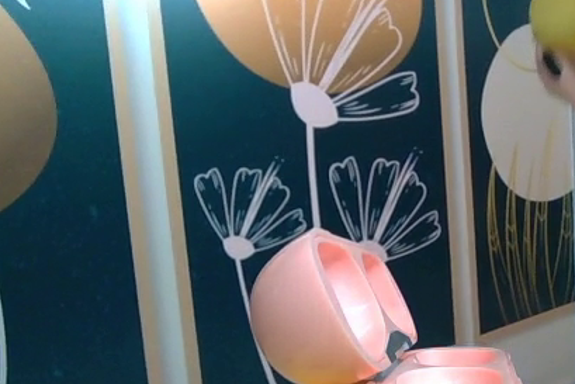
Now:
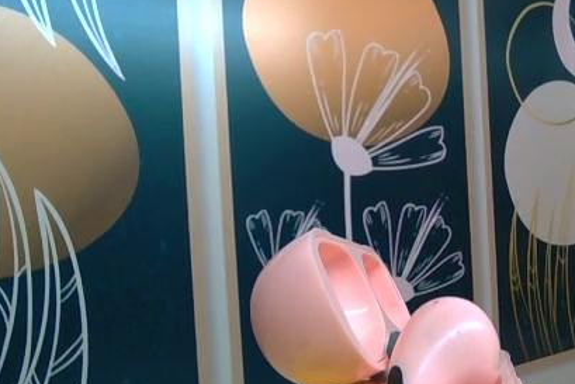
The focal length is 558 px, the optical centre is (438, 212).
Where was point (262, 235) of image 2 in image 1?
[213, 198]
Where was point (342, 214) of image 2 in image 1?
[305, 172]
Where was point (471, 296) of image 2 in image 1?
[449, 258]
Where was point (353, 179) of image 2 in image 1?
[317, 131]
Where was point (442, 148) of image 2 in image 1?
[414, 96]
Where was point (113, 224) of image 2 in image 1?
[27, 188]
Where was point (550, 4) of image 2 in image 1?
out of view
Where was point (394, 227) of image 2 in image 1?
[364, 185]
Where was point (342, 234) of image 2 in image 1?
[306, 194]
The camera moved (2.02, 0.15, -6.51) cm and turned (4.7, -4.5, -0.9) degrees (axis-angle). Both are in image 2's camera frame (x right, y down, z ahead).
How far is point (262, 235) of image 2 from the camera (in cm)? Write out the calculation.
Match in image 1: (213, 198)
Lens distortion: small
With the camera's turn undone = (213, 198) rotated by (-4.7, 4.5, 0.9) degrees = (262, 240)
Shift in y = 240 - 235 = 5 px, too small to triangulate
Estimated depth ≈ 58.4 cm
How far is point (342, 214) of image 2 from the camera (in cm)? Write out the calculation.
Match in image 1: (305, 172)
Lens distortion: small
With the camera's turn undone = (305, 172) rotated by (-4.7, 4.5, 0.9) degrees = (351, 216)
Shift in x = 351 - 342 = 9 px, too small to triangulate
Estimated depth ≈ 63.9 cm
